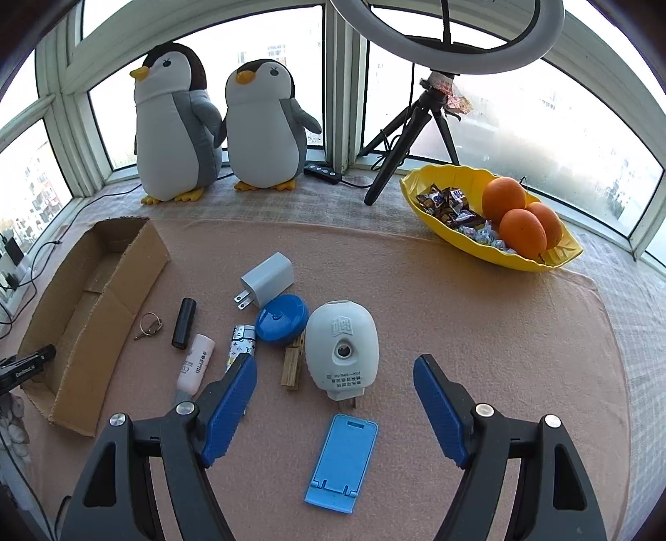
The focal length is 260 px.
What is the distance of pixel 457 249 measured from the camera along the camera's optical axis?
0.302m

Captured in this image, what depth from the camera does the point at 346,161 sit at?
0.404 m

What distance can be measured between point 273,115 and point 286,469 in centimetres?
39.9

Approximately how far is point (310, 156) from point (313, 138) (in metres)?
0.039

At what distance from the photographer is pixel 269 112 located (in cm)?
28.2

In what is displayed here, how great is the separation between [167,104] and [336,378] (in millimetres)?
440

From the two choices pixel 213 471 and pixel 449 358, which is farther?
pixel 449 358

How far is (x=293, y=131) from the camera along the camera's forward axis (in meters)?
0.315

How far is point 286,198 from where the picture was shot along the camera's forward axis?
36.5cm

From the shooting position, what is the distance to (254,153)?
0.328 metres

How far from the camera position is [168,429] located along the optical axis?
0.189ft

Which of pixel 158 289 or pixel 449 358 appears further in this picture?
pixel 158 289

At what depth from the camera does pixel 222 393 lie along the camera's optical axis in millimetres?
80

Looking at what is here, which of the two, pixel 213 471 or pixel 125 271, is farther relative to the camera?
pixel 125 271

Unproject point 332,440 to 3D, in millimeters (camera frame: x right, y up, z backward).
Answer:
(-1, -113, -171)

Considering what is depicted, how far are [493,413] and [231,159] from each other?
1.408 feet

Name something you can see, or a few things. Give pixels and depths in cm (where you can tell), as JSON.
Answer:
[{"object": "black cylinder", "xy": [184, 323], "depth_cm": 21.9}, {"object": "white charger", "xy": [267, 280], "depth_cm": 22.8}, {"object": "key ring", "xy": [149, 326]}, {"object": "blue phone stand", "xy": [342, 465], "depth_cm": 15.8}, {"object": "pink tube", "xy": [197, 363], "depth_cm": 19.2}, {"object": "wooden clothespin", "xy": [292, 366], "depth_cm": 19.9}]

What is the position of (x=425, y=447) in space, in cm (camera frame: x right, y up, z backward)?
(7.3, -12.5, -16.8)
